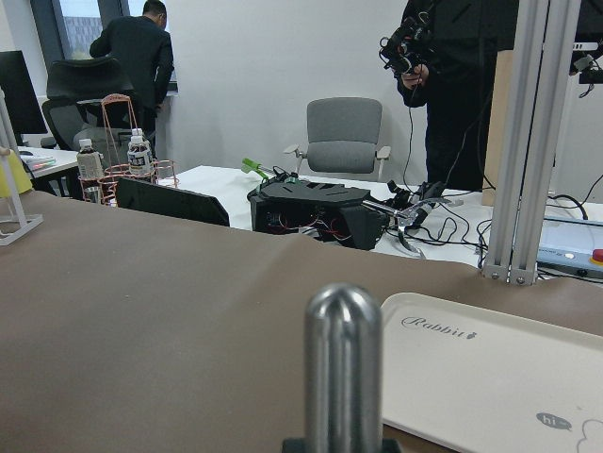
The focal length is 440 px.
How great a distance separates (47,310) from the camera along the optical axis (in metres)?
0.617

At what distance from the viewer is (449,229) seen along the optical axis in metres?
1.058

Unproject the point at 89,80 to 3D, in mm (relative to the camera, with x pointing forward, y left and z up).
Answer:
(2262, 1106, 750)

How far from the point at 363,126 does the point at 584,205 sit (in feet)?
4.963

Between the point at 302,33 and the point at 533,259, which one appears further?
the point at 302,33

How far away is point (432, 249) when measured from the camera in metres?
0.967

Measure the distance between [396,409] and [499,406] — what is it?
99 millimetres

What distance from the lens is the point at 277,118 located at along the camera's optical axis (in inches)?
113.16

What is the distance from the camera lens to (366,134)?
99.71 inches

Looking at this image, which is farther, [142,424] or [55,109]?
[55,109]

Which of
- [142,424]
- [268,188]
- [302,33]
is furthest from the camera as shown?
[302,33]

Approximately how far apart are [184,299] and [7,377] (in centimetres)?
22.3

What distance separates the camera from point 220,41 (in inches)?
111.83

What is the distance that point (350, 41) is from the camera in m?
2.494

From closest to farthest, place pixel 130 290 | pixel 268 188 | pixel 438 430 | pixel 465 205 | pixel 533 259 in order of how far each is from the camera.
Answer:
1. pixel 438 430
2. pixel 533 259
3. pixel 130 290
4. pixel 268 188
5. pixel 465 205

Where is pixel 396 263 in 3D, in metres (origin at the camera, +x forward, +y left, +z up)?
(0.692, -0.149, -0.061)

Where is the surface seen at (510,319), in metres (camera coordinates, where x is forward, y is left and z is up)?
(0.528, -0.252, -0.114)

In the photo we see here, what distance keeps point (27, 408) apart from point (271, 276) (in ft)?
1.141

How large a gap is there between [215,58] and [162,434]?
285.3cm

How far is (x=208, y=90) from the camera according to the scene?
118.86 inches

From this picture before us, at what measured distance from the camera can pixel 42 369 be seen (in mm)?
501

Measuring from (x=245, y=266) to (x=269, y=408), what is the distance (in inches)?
12.07

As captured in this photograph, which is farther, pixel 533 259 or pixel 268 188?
pixel 268 188
